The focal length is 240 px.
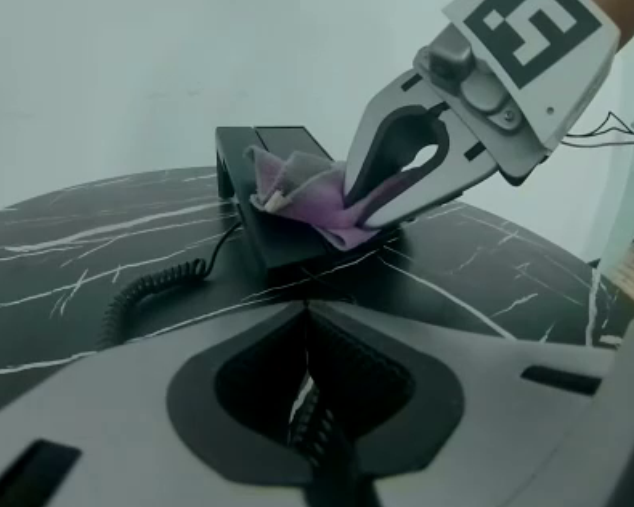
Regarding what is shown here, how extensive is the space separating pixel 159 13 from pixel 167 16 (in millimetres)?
30

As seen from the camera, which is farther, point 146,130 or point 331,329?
point 146,130

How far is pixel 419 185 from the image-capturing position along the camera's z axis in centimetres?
15.0

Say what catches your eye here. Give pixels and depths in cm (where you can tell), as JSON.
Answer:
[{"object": "coiled handset cord", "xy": [166, 283]}, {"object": "cloth", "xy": [318, 193], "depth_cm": 17.3}, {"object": "phone", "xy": [276, 228], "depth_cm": 17.8}]

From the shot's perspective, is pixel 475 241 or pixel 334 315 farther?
pixel 475 241

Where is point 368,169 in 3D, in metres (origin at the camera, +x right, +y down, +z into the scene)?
(0.039, -0.062, 0.170)

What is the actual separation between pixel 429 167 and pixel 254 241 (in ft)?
0.43

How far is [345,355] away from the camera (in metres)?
0.09

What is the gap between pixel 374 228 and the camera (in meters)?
0.18

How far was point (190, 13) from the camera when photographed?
39.9 cm

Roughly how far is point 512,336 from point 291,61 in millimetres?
725

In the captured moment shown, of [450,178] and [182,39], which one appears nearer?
[450,178]

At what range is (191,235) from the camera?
0.784 ft

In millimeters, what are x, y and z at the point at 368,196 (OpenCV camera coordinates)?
(40, -43, 180)

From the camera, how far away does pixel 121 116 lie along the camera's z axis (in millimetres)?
510

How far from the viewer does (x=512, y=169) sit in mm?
113

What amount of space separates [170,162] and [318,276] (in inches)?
26.34

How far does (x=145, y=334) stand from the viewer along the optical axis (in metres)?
0.14
